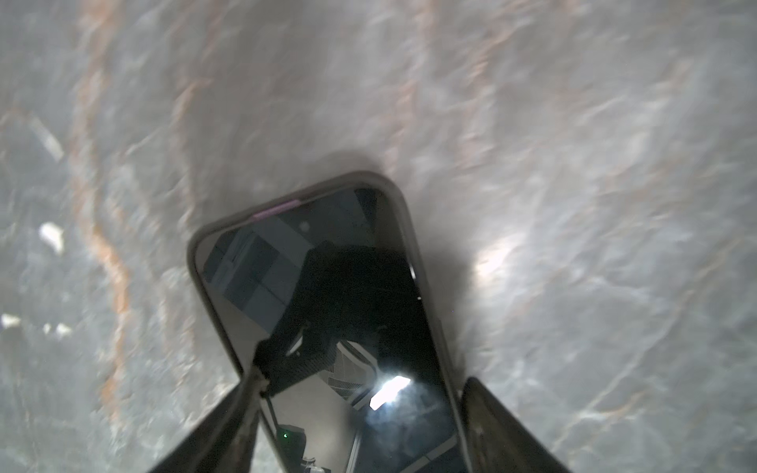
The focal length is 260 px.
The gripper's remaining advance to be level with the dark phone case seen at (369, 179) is 21 millimeters.
